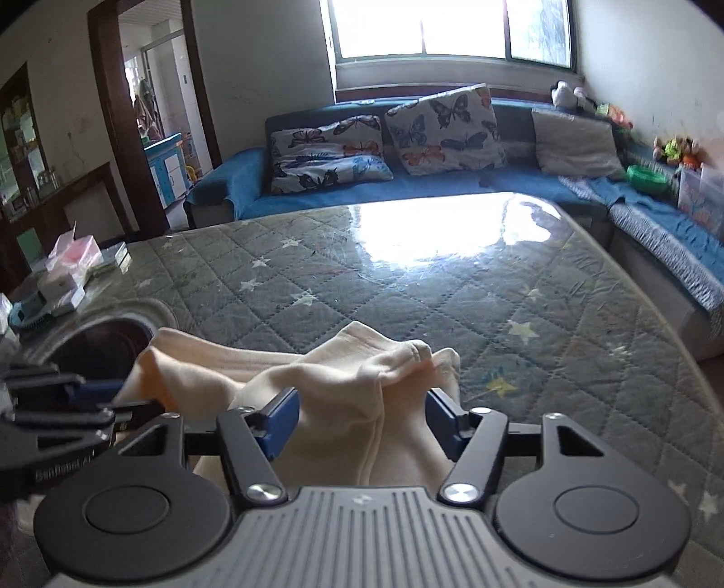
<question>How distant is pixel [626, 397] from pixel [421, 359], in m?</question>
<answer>0.162</answer>
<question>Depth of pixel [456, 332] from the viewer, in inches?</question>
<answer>10.3</answer>
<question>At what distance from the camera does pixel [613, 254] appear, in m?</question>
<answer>1.269</answer>
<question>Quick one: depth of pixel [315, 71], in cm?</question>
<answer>158.0</answer>
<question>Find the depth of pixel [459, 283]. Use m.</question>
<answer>0.308</answer>
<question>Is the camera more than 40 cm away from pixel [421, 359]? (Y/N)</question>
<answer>N</answer>
